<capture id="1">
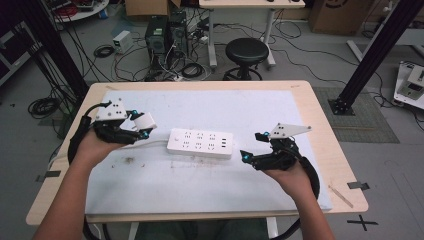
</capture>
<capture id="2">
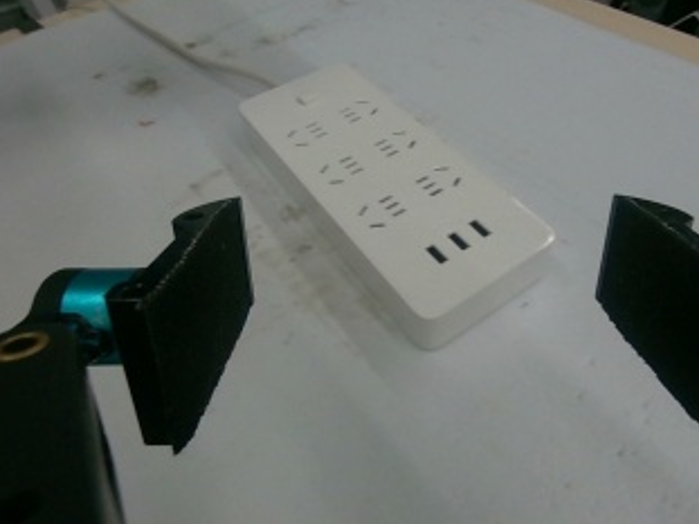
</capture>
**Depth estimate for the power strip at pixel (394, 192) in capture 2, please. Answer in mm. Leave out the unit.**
268

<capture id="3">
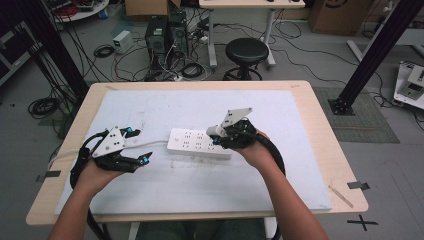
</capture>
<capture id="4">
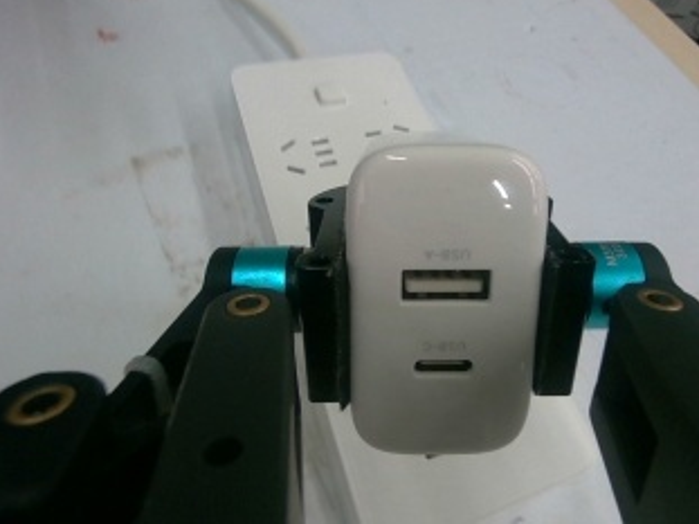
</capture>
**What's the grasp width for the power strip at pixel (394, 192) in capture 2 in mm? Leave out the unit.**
90

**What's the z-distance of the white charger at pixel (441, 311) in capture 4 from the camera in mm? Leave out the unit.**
90

